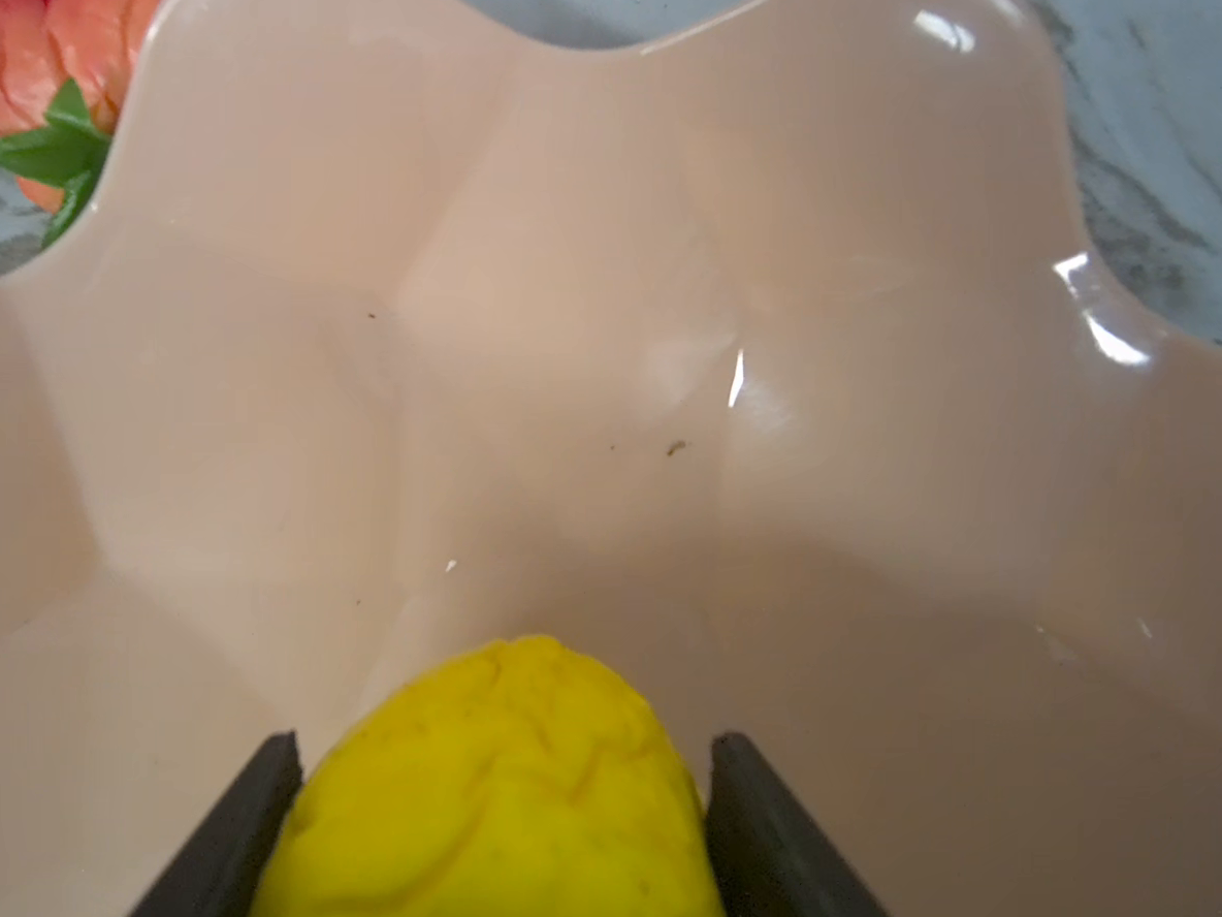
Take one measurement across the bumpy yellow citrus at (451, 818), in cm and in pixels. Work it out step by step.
True span ≈ 4.8 cm
Edges: (286, 818), (702, 818)
Span in pixels = 702 - 286 = 416 px
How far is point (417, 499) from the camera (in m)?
0.14
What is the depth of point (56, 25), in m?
0.12
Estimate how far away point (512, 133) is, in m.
0.12
